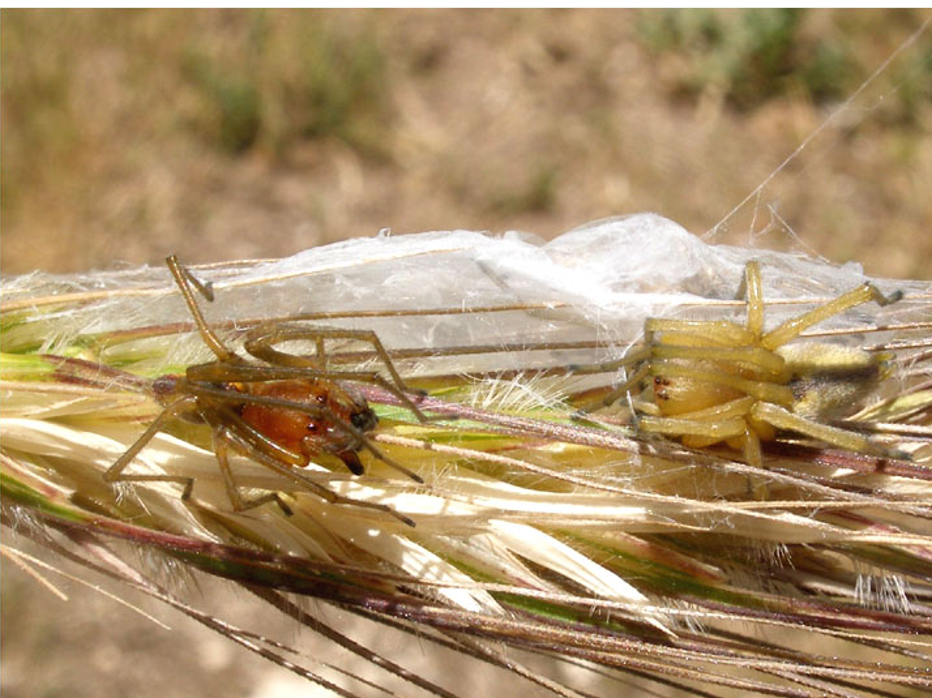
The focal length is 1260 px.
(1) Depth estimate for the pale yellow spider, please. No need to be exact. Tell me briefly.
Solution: Maybe 54 mm.
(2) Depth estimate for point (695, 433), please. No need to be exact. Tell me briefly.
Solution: Maybe 51 mm.
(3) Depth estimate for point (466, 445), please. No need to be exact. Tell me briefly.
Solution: Maybe 50 mm.
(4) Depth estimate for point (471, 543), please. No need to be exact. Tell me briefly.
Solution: Maybe 51 mm.
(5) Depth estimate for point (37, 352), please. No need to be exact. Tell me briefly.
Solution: Maybe 52 mm.
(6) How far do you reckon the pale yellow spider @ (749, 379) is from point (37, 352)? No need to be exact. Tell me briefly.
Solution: Looks like 30 mm.
